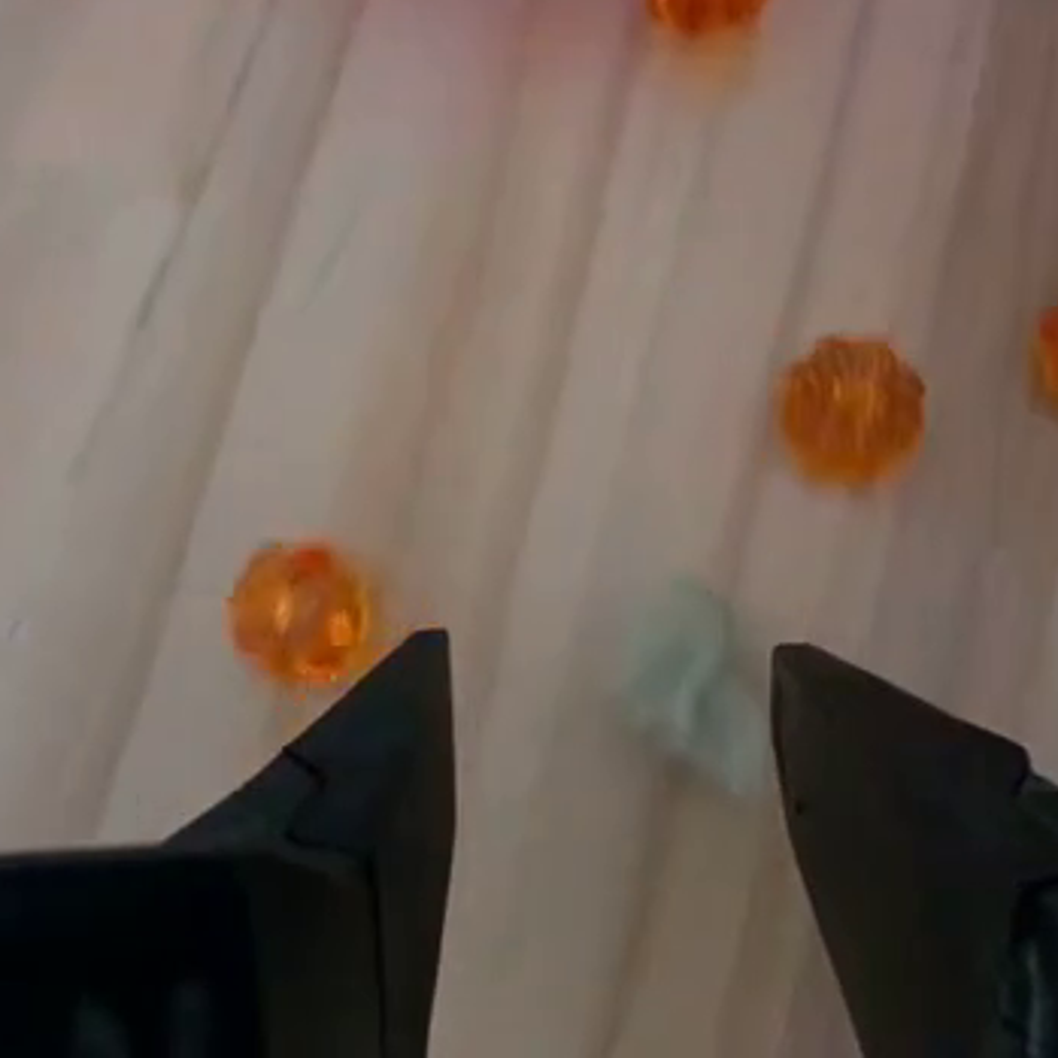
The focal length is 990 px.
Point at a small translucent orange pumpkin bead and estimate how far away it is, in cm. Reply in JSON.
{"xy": [301, 601], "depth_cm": 15.5}
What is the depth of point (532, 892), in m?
0.15
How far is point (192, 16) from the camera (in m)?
0.20
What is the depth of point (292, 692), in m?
0.16
